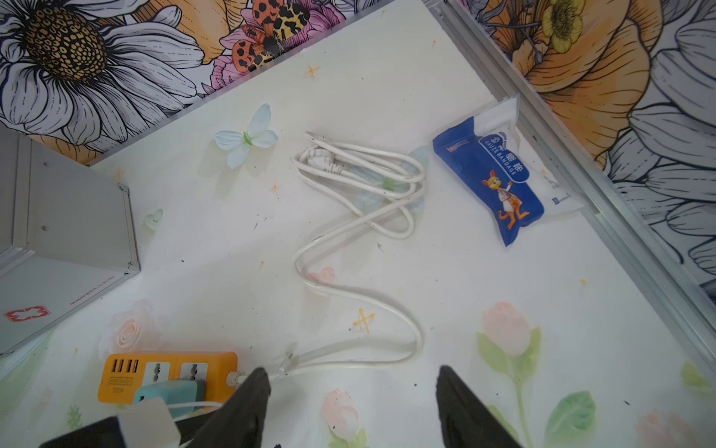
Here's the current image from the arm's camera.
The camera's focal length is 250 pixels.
Question: To have a horizontal scan of the image reach the blue gauze bandage packet at (476, 146) only after the orange power strip, should it begin at the right or left edge?
[a] right
[b] left
Answer: b

Question: Is the blue gauze bandage packet at (476, 146)'s center x pixel coordinate less than the orange power strip's?
[a] no
[b] yes
Answer: a

